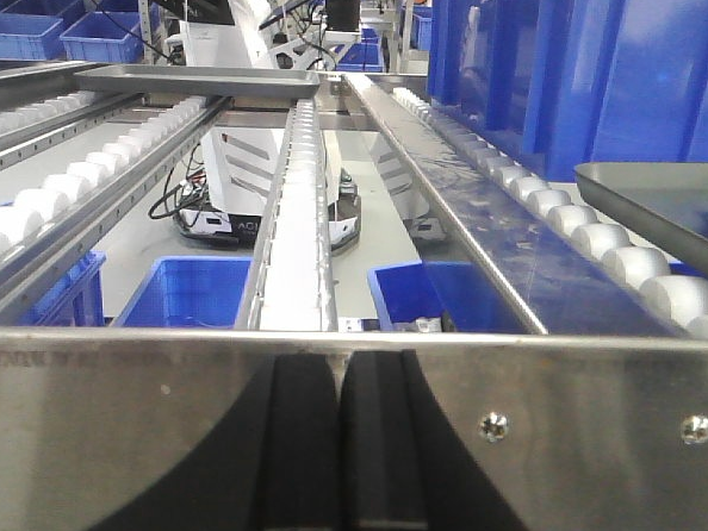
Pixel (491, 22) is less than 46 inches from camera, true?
Yes.
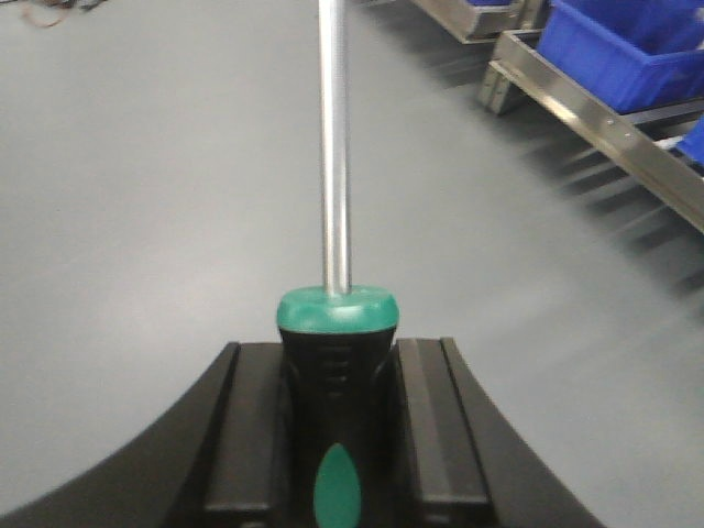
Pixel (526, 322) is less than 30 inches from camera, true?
No.
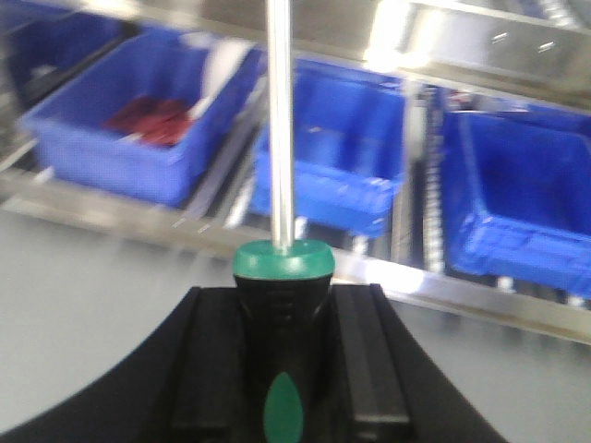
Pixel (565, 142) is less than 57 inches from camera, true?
Yes.
